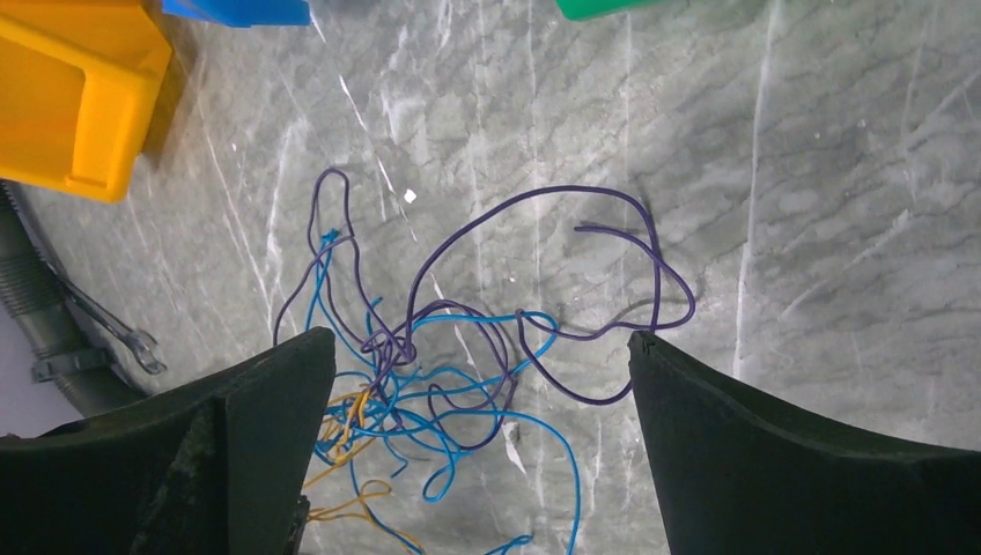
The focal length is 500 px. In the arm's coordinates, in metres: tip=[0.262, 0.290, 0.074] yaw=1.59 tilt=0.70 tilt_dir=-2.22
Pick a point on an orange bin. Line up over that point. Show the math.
Orange bin: at (83, 46)
Going straight down, the gripper lands at: (574, 263)
Gap right in the picture ≈ -0.234 m
Gap up in the picture ≈ 0.075 m
Picture right, in the arm's axes = (cos(yaw), sin(yaw)) = (cos(1.59), sin(1.59)) = (-0.019, 1.000)
Picture up, in the arm's axes = (-sin(yaw), cos(yaw)) = (-1.000, -0.019)
Move = gap right × picture right + gap up × picture up = -0.234 × (-0.019, 1.000) + 0.075 × (-1.000, -0.019) = (-0.071, -0.235) m
Target = tip + move = (0.262, 0.290) + (-0.071, -0.235) = (0.191, 0.055) m
Distance to move = √((-0.071)² + (-0.235)²) = 0.245 m
Lined up already (within 0.02 m)? 0.245 ≥ 0.02, so no
